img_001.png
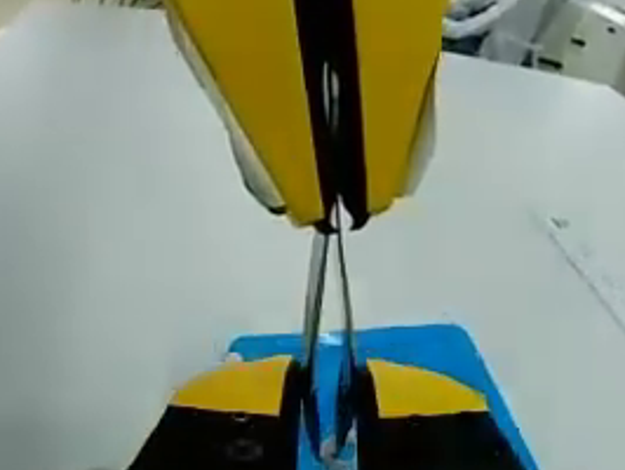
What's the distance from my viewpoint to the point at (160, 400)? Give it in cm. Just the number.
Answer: 23.6
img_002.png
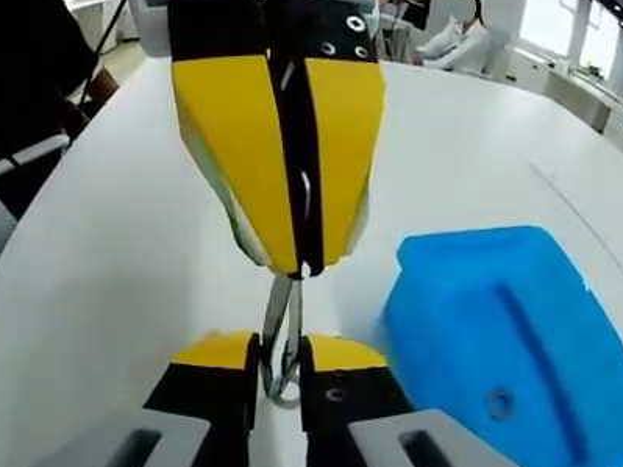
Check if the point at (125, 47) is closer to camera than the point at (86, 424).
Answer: no
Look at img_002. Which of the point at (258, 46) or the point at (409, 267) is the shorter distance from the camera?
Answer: point at (258, 46)
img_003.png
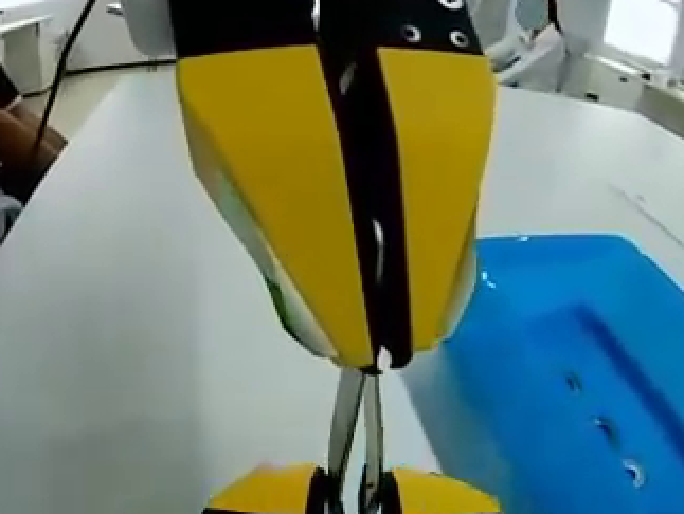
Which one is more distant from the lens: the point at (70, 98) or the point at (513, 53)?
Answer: point at (70, 98)
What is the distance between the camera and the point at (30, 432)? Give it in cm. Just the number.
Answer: 14.2
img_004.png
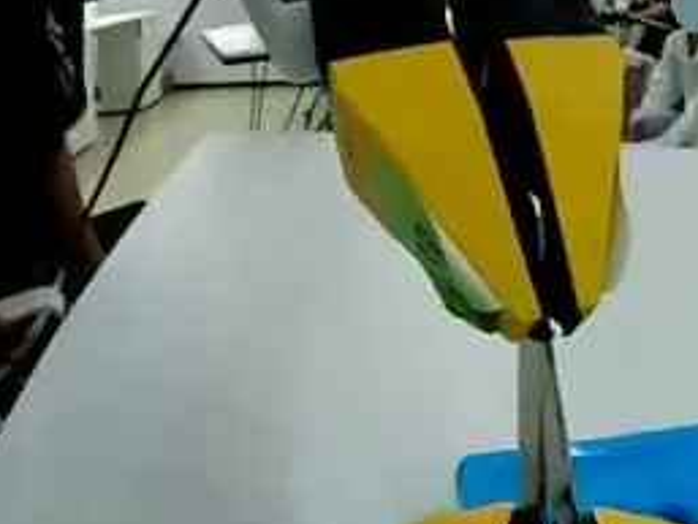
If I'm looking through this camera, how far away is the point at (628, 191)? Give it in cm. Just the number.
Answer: 59.1
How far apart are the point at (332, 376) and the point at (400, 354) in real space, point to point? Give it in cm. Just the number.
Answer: 4.5
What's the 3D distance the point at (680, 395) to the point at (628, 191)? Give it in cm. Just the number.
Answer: 36.3
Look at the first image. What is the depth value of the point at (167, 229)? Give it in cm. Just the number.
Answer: 33.4
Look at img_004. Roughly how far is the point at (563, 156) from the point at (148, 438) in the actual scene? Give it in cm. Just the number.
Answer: 27.6
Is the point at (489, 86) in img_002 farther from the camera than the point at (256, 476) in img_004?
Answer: yes
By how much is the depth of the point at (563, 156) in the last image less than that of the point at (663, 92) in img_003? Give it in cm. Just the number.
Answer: 220.7
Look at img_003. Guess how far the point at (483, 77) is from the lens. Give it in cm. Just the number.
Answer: 6.8
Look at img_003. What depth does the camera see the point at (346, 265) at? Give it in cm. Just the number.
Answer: 6.1
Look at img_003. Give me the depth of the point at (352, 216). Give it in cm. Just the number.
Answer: 6.2
